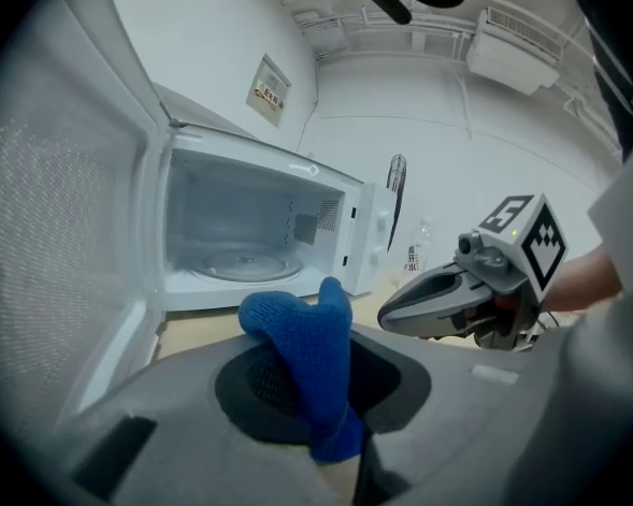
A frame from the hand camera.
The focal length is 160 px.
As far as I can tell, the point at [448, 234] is 1317 mm from the camera.
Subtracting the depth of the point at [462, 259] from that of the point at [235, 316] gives 95 mm.
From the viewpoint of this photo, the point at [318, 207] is 370 mm away.
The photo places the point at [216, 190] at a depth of 377 mm.
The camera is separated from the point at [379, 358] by 64 mm.
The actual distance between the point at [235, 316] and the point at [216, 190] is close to 332 mm.
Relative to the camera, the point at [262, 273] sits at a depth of 299 mm.
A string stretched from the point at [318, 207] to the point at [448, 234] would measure 1600 mm.
